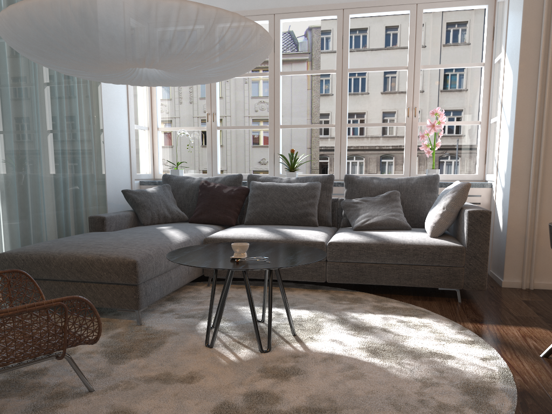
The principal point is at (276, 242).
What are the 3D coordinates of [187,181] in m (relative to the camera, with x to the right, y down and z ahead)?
(-0.85, -0.59, 4.59)

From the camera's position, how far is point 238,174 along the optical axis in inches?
178

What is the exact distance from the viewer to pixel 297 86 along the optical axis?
58860 mm

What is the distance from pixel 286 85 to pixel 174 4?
198 ft

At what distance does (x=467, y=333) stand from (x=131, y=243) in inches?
83.5

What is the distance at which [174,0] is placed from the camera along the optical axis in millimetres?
2055

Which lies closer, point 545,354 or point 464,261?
point 545,354

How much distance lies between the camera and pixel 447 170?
5393 centimetres

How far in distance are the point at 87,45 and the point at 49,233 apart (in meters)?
1.91

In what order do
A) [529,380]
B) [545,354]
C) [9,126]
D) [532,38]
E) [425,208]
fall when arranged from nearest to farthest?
[529,380], [545,354], [9,126], [532,38], [425,208]

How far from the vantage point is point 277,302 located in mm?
3299

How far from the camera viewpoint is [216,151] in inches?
202

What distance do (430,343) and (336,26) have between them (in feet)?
200

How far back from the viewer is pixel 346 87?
4735mm

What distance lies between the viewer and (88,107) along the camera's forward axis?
4.13 m

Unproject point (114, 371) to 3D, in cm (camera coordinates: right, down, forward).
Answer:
(-73, 58, 215)

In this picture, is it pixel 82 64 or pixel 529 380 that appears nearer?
pixel 529 380

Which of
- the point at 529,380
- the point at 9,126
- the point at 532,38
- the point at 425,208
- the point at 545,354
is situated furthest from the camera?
the point at 425,208

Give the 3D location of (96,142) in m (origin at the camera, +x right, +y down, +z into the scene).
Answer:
(-1.60, -0.90, 4.25)

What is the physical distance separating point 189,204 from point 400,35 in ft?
187

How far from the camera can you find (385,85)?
5591 cm

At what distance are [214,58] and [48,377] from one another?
1.73 metres

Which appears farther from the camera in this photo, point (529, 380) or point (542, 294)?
point (542, 294)
